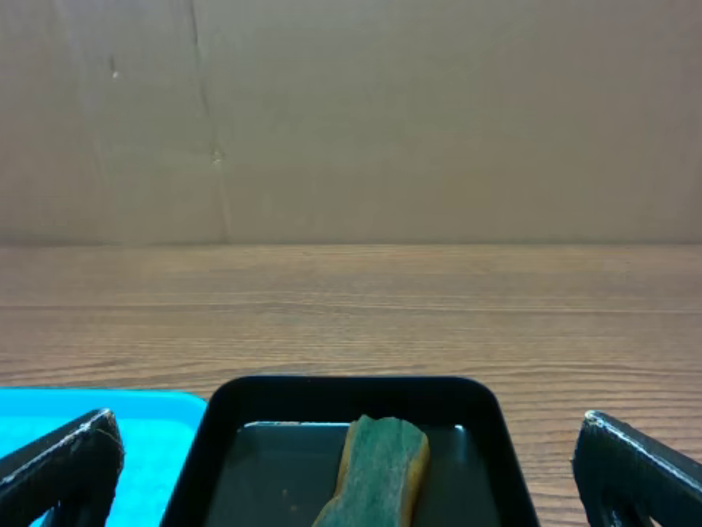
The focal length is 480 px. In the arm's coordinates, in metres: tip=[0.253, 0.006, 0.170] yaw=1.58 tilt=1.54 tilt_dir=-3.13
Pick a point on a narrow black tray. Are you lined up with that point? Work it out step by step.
Narrow black tray: pixel (256, 480)
Where the gripper would land if it went straight down: below the picture
Gap right in the picture ≈ -0.060 m
Gap up in the picture ≈ 0.136 m
Picture right, in the arm's axes = (cos(yaw), sin(yaw)) = (cos(1.58), sin(1.58)) = (-0.009, 1.000)
Picture up, in the arm's axes = (-sin(yaw), cos(yaw)) = (-1.000, -0.009)
Move = gap right × picture right + gap up × picture up = -0.060 × (-0.009, 1.000) + 0.136 × (-1.000, -0.009) = (-0.135, -0.061) m
Goal = tip + move = (0.253, 0.006) + (-0.135, -0.061) = (0.118, -0.055) m
Distance to move = √((-0.135)² + (-0.061)²) = 0.148 m
Lined up (within 0.02 m)? 0.148 ≥ 0.02, so no
